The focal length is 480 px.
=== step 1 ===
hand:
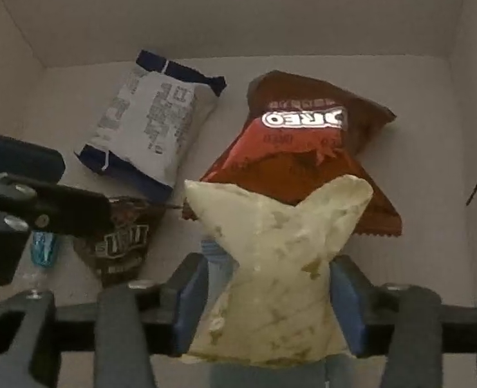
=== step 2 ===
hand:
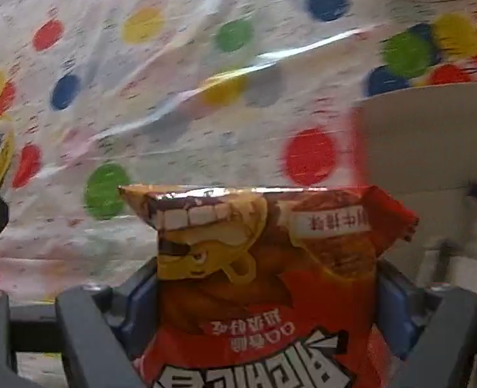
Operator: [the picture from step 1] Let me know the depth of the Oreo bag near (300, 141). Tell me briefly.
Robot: About 19.4 cm.
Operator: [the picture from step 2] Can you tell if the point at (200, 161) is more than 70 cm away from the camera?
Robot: no
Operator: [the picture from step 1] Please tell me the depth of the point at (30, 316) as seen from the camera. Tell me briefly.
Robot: Approximately 8.1 cm.
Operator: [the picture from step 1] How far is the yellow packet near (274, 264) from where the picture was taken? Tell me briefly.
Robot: Close to 13.4 cm.
